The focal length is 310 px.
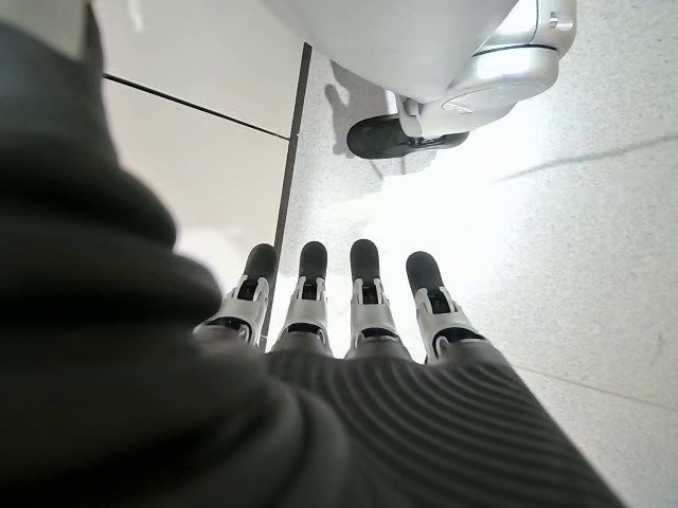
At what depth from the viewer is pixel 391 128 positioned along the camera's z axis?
48.1 cm

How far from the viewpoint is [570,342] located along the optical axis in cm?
50.8

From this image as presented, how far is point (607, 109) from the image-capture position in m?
0.439

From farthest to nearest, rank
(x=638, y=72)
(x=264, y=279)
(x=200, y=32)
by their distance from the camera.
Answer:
(x=638, y=72)
(x=200, y=32)
(x=264, y=279)

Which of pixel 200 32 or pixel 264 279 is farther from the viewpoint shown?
pixel 200 32

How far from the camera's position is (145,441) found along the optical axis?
4.5 cm

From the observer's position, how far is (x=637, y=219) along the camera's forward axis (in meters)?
0.454

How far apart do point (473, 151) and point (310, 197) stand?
0.268 m

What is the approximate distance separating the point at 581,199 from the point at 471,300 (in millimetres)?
215

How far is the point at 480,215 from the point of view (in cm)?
50.8

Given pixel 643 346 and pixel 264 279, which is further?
pixel 643 346

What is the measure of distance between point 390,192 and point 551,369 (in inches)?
15.62

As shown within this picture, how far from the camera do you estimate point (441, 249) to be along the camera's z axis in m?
0.533

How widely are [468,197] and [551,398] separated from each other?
0.365m

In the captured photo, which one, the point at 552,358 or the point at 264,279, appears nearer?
the point at 264,279

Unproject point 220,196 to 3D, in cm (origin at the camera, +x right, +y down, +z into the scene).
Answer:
(-9.9, -6.5, 34.8)

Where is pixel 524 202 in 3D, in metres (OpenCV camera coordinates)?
(0.329, -0.081, 0.490)

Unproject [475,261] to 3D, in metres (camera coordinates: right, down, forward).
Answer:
(0.270, 0.011, 0.525)

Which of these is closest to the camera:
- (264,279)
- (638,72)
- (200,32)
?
(264,279)

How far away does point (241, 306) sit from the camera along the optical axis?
10.3cm

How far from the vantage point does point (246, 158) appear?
1.245 ft

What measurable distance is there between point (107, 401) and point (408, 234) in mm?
534

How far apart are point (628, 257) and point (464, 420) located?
0.602m
